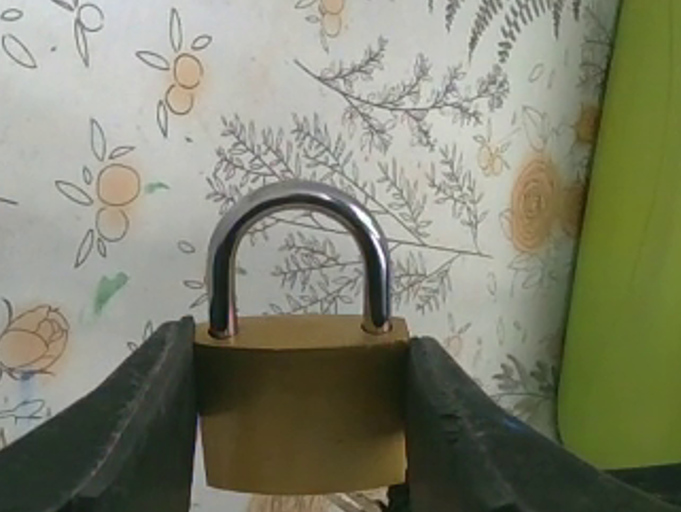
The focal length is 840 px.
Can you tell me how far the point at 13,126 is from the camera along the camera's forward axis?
0.615ft

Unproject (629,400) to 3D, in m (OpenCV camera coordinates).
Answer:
(0.126, 0.063, 0.367)

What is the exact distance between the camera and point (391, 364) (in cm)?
13.4

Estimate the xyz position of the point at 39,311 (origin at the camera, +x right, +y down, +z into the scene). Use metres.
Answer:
(-0.073, 0.013, 0.199)

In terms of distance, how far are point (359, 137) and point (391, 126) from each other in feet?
0.06

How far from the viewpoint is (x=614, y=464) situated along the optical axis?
0.38 meters

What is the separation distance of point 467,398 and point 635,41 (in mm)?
319

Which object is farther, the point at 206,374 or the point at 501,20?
the point at 501,20

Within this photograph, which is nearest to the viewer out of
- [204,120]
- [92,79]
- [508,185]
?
[92,79]

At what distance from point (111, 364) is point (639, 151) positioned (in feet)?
0.85

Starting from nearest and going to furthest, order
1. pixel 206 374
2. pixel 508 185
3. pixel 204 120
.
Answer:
pixel 206 374
pixel 204 120
pixel 508 185

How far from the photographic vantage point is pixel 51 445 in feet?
0.28

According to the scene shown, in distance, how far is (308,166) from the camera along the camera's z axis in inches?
10.28

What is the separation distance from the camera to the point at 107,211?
0.687 ft

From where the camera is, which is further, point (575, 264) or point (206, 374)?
point (575, 264)

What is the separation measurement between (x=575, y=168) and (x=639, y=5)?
0.261 ft

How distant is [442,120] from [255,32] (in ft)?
0.32

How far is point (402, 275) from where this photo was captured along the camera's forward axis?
305 millimetres

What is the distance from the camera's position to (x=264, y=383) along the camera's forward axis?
0.13 m

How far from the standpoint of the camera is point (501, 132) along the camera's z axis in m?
0.34

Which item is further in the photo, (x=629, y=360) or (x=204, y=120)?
(x=629, y=360)

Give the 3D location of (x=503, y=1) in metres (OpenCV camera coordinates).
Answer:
(0.064, -0.100, 0.328)

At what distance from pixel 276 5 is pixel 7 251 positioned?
10.6cm
